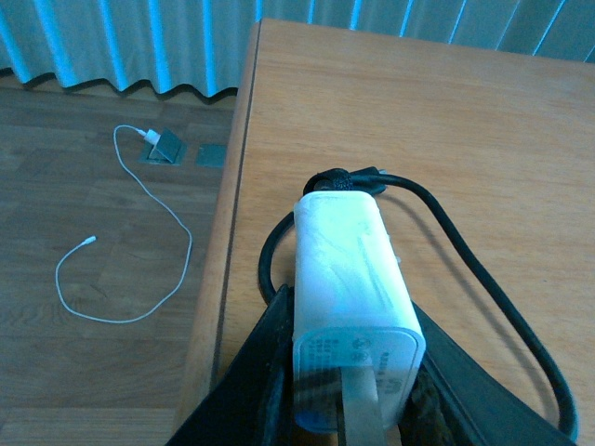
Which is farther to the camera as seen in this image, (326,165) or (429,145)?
(429,145)

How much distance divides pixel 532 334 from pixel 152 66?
142.4 cm

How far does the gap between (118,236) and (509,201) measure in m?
0.835

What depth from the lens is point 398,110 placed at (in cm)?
26.9

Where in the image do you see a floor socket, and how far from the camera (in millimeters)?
[166,147], 1108 millimeters

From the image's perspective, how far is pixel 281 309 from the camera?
0.279 feet

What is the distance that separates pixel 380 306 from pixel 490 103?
0.305m

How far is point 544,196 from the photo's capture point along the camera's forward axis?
205 mm

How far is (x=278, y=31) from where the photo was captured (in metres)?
0.380

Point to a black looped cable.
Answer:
(469, 255)

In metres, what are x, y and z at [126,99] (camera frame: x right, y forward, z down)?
(-0.620, 1.340, -0.469)

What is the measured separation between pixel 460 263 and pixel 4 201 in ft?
3.497

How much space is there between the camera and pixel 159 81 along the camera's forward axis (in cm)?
131.1

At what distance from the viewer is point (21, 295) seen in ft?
2.290

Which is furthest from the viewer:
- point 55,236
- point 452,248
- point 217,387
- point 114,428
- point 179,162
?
point 179,162

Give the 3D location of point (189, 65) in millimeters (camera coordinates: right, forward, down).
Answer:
(-383, 1308, -580)

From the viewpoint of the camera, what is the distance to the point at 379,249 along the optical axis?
8.7 cm

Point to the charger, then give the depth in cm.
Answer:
(349, 279), 7.8 cm

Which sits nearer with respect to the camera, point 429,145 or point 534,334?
point 534,334

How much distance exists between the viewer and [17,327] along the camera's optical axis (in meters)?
0.649
